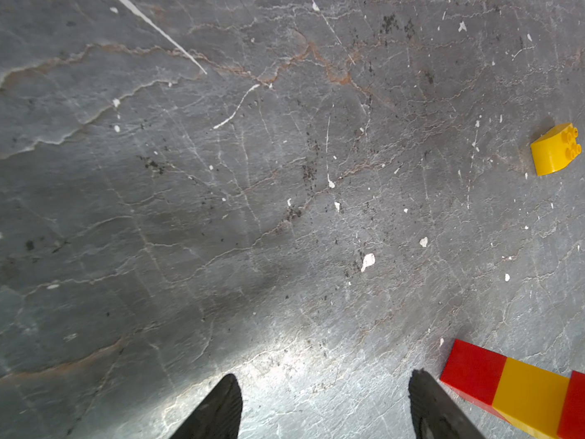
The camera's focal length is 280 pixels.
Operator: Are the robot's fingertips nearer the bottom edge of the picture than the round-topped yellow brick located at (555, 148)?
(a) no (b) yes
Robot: (b) yes
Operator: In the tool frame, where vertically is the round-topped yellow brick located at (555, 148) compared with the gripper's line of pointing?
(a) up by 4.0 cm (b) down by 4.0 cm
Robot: (a) up by 4.0 cm
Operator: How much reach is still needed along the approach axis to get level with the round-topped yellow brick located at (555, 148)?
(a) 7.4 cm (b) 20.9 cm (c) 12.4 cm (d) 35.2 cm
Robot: (b) 20.9 cm
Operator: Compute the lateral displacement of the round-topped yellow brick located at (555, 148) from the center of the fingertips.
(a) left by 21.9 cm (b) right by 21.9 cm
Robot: (b) right by 21.9 cm
